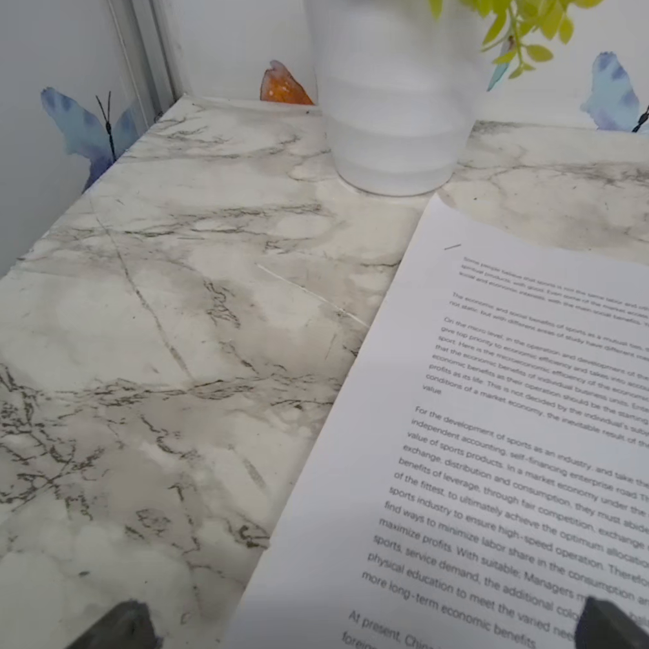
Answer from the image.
Q1. How far left or right should I steer the arm to line up with the potted plant?
[A] right 0.024 metres
[B] left 0.024 metres
A1. A

Q2. up or down in the cam view to aim at the potted plant
[A] up
[B] down
A2. A

Q3. find the forward offset of the potted plant from the fingertips along the approach axis
[A] 0.286 metres
[B] 0.202 metres
[C] 0.143 metres
[D] 0.101 metres
A3. B

